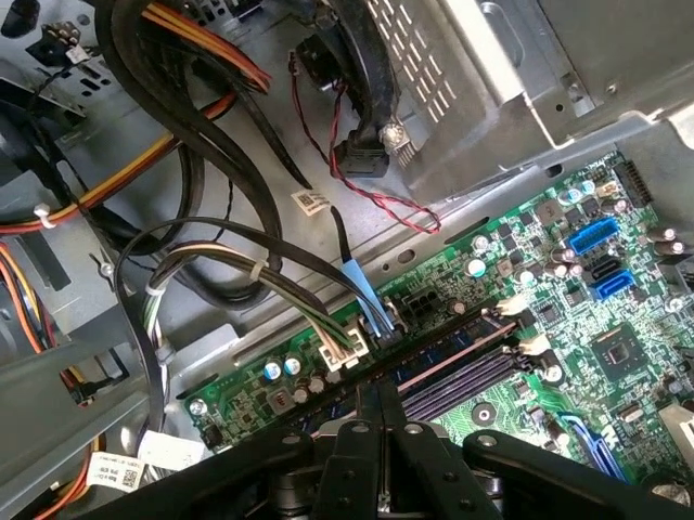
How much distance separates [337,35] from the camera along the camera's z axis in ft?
0.392

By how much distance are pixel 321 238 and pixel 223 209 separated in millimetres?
50

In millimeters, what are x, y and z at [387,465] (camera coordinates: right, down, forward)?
(10, 51, 109)

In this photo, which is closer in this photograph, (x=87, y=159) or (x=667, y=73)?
(x=667, y=73)

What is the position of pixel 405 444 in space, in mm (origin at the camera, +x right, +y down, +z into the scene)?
(14, 44, 103)

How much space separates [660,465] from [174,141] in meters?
0.266

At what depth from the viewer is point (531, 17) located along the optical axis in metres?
0.209

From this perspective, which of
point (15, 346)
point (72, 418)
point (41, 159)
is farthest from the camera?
point (15, 346)

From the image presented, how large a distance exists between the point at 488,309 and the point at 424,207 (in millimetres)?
58

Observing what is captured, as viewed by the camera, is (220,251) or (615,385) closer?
(220,251)

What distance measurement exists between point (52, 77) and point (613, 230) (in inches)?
10.01

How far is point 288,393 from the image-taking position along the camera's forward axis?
0.652ft

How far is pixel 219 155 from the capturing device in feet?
0.502

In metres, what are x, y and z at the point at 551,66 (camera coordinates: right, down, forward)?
(0.101, -0.098, 0.210)

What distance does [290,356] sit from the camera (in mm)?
203

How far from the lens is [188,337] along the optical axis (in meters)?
0.220

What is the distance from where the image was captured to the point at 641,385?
0.206 meters

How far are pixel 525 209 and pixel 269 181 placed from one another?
12.4 centimetres

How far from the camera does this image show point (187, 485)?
8.5cm

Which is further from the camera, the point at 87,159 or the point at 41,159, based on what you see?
the point at 87,159

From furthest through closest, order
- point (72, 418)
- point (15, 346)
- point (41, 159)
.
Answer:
point (15, 346), point (41, 159), point (72, 418)

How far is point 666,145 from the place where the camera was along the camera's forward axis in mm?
178

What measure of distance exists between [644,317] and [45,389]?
252 mm
